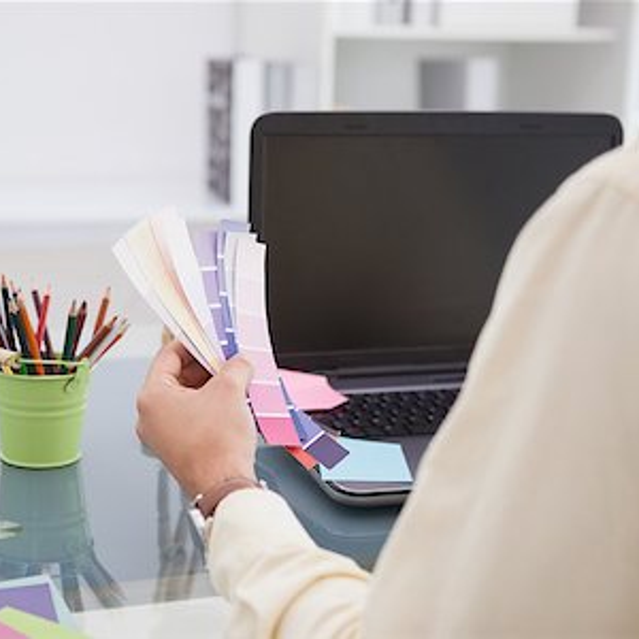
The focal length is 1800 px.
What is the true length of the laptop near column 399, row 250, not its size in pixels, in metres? About 0.388m.
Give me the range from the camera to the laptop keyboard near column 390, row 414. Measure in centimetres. About 170.5cm.
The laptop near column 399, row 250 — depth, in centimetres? About 181.0cm.
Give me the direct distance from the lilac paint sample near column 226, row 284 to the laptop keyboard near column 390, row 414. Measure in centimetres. About 25.9cm.
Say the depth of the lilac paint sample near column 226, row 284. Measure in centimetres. About 153.6cm.
